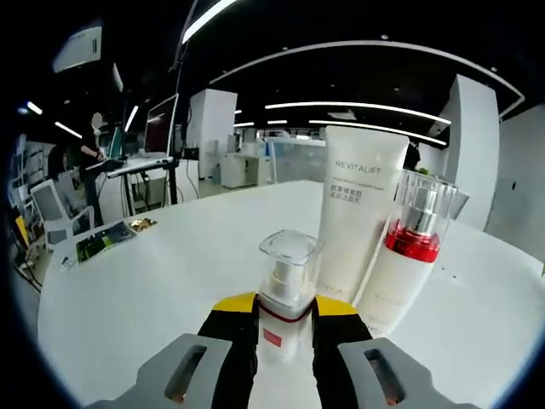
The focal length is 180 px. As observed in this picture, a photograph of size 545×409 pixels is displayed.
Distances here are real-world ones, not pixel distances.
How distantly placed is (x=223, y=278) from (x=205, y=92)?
187.83 inches

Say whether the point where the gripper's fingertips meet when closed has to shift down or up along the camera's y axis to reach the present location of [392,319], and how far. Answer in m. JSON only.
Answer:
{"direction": "down", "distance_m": 0.019}

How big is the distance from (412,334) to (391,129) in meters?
5.913

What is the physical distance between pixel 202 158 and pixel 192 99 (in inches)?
72.92

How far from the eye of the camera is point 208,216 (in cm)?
41.3

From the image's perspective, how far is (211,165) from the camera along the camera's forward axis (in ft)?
13.485

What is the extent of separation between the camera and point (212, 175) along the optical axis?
4129 mm

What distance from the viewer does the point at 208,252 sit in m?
0.274

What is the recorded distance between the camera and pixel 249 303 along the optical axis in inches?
3.43

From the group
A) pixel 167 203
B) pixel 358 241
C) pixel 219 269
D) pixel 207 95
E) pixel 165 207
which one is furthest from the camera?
pixel 207 95

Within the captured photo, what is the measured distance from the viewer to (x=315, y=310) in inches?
3.56

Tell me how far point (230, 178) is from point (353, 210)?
373.9 cm

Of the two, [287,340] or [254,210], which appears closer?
[287,340]

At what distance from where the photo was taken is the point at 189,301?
173mm

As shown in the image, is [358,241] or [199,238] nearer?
[358,241]

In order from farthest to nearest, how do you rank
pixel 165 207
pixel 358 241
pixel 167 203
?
pixel 167 203 > pixel 165 207 > pixel 358 241

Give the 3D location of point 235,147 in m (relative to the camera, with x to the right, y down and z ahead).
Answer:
(-1.078, -1.466, 3.727)

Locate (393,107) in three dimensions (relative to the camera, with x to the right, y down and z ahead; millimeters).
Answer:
(2811, -2711, 3388)

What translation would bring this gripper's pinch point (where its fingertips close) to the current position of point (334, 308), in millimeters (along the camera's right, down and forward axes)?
(16, -3, -41)

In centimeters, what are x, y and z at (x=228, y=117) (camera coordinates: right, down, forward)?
(-142.8, -249.5, 402.5)

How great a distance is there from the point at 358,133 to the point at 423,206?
6.2 cm

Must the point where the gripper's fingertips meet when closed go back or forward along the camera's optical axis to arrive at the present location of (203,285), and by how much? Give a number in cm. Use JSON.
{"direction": "forward", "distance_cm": 7.6}

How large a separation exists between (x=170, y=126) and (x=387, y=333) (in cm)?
72.7

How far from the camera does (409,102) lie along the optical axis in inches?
113.36

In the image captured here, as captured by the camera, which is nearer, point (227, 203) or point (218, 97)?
point (227, 203)

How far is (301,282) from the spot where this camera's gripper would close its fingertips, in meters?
0.047

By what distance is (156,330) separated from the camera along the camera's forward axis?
0.121 meters
